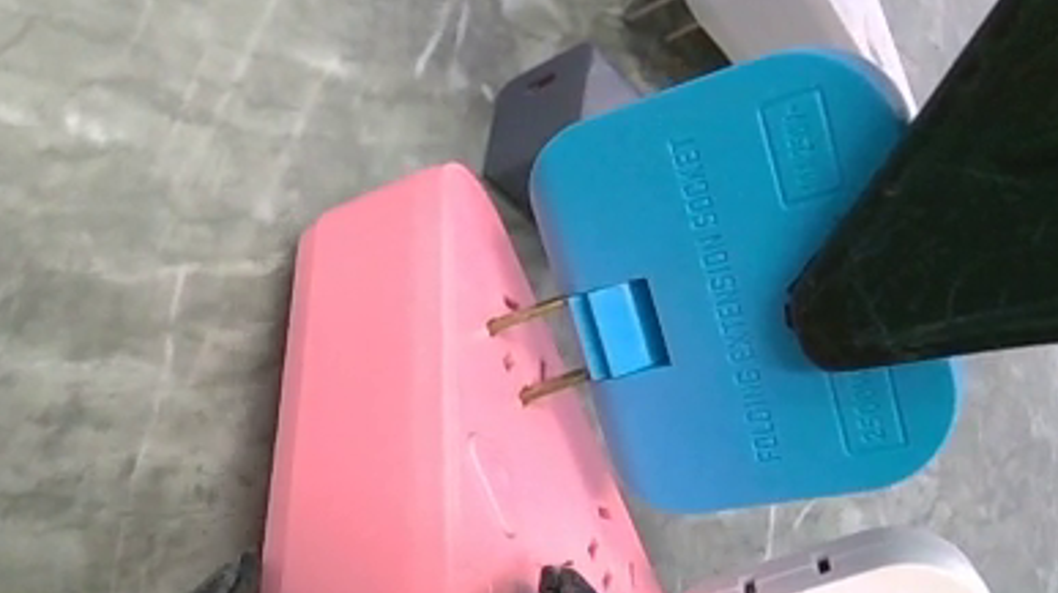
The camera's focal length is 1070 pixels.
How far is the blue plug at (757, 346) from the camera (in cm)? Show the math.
True size ≈ 6.3 cm
Edge pixels: (702, 81), (789, 499)
Apparent size = √((789 − 702)² + (499 − 81)²) = 427 px
Depth = focal length × true size / apparent size = 1070 × 6.3 / 427 = 15.8 cm
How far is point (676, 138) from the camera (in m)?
0.15
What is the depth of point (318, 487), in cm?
14.8
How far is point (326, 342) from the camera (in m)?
0.17
